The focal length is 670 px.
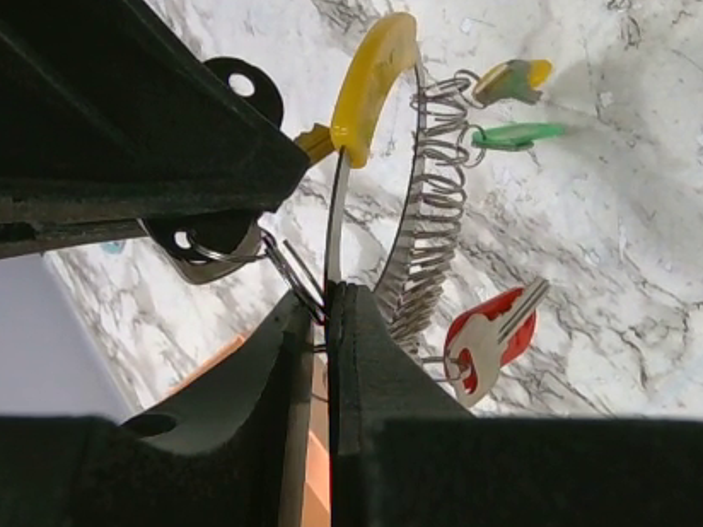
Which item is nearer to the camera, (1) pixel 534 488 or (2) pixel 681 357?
(1) pixel 534 488

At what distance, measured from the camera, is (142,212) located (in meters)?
0.120

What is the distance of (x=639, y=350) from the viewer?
306mm

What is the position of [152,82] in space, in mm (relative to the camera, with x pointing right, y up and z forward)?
(-37, 34, 124)

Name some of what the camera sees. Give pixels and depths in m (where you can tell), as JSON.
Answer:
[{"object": "keyring", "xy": [342, 202]}, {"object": "yellow tag", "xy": [376, 82], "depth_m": 0.153}]

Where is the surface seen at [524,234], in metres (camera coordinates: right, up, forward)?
(0.087, 0.015, 0.334)

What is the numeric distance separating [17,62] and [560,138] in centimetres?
25.2

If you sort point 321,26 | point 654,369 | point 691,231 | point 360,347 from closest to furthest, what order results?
point 360,347
point 691,231
point 654,369
point 321,26

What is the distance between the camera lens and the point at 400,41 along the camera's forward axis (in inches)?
6.55

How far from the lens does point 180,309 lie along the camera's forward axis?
610 millimetres

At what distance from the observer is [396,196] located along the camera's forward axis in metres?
0.390

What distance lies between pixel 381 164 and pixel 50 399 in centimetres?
52.6

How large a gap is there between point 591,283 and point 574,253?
0.64 inches

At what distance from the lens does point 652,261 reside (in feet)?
0.954

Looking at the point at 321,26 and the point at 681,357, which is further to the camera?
the point at 321,26

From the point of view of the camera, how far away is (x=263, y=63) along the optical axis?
0.448 meters

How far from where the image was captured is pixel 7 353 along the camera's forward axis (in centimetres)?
75.2

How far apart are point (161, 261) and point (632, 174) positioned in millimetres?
443
